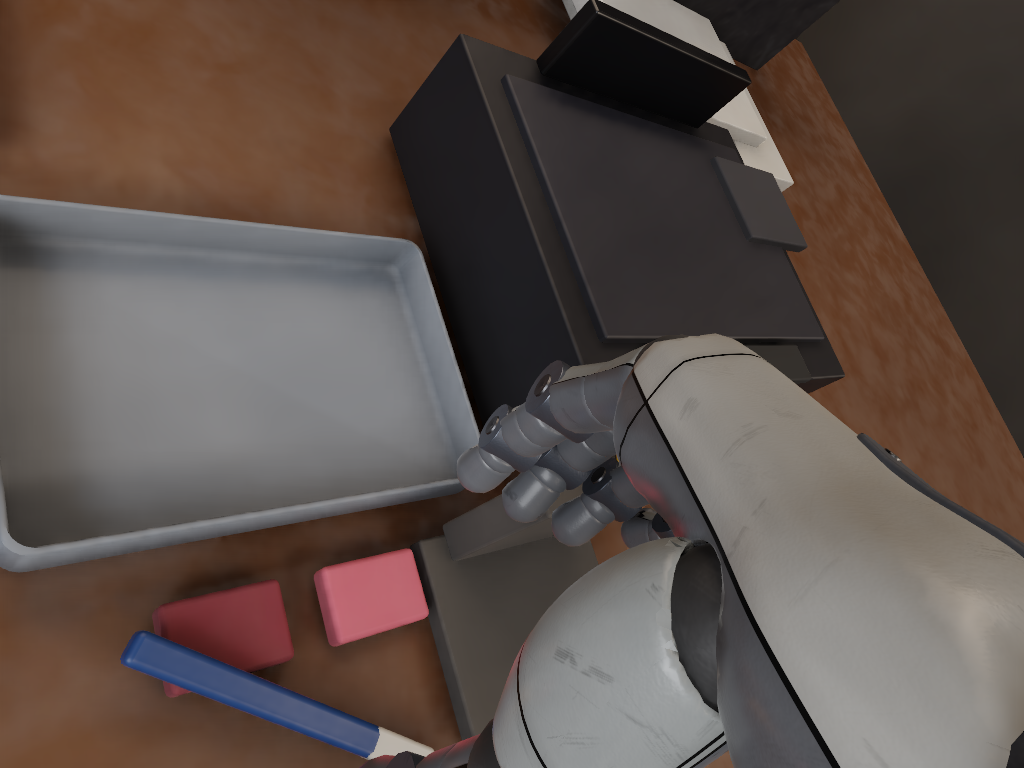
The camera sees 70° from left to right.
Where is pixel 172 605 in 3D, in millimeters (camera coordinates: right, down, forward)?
(-134, 87, 288)

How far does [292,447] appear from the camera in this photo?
359 millimetres

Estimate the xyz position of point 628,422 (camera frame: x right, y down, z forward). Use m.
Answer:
(0.021, 0.007, 0.129)

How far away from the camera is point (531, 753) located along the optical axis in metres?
0.105

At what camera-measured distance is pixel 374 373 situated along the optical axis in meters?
0.408

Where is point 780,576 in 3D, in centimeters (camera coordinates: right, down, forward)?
(3.0, 2.2, 8.3)

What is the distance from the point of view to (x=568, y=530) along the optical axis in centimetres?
21.7

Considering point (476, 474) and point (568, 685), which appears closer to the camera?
point (568, 685)

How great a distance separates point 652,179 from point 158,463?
35.5 centimetres

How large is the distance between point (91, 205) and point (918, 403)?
0.908 meters

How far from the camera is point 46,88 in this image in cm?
36.2

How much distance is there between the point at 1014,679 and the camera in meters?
0.065

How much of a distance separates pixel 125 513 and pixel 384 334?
0.562ft

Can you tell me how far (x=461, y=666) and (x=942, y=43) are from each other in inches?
97.47

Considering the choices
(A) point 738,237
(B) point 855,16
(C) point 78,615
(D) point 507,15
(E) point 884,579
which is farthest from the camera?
(B) point 855,16

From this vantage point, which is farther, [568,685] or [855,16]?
[855,16]

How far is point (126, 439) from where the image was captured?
313 mm

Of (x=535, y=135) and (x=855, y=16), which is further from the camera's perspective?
(x=855, y=16)

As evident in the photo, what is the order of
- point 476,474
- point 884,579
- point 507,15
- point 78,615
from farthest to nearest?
point 507,15
point 78,615
point 476,474
point 884,579

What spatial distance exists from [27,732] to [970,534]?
299mm

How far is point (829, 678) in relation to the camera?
7.3 cm

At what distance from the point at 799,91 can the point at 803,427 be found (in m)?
1.223

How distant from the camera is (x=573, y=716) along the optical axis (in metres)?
0.098
